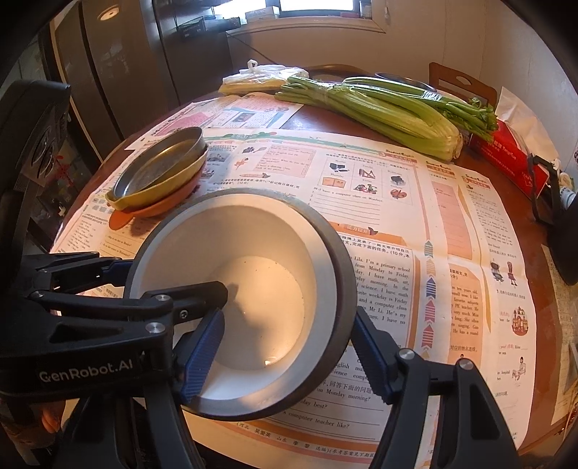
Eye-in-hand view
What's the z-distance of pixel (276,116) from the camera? roughly 14.1 inches
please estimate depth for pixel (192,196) roughly 9.3 inches
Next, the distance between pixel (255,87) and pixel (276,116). roughly 7.3 inches
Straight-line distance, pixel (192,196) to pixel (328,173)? roughly 6.3 inches
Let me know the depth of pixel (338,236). roughly 4.1 inches
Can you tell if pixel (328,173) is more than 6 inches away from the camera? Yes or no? yes
